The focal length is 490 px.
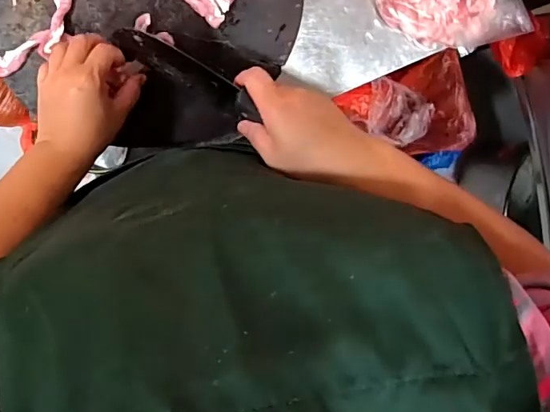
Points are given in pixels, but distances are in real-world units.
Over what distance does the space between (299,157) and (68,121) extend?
0.194 metres

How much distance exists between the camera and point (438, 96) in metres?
0.965

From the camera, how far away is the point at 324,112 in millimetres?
378

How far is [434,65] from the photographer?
0.933 meters

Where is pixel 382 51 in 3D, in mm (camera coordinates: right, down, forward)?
(134, -178, 557)

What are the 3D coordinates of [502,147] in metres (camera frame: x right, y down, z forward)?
(0.676, -0.161, 1.327)

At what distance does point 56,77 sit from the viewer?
1.291ft

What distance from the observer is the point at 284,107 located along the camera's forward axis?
1.247 feet

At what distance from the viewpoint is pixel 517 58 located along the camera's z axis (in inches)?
29.48

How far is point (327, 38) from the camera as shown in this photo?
0.544m

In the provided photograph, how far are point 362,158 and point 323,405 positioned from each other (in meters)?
0.231

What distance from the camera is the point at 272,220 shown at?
23.4 cm

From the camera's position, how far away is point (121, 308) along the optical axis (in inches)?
7.56

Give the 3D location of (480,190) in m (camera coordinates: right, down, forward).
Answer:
(0.562, -0.036, 1.251)
